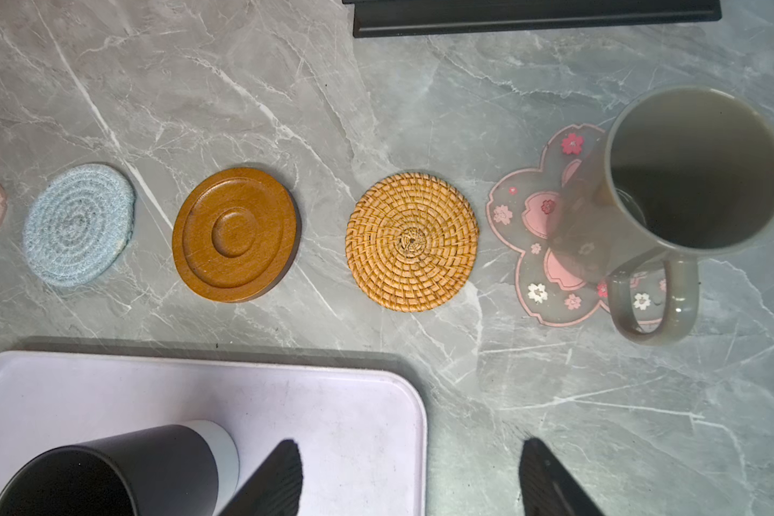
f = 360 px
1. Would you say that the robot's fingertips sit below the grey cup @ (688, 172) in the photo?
Yes.
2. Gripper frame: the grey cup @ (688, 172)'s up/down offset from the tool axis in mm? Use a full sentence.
The TCP, moving up or down in the tool frame to center on the grey cup @ (688, 172), needs to go 29 millimetres up.
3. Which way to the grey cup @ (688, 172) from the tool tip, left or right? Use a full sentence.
Horizontally, the grey cup @ (688, 172) is offset from the gripper to the right.
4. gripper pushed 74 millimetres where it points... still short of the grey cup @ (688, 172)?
Yes.
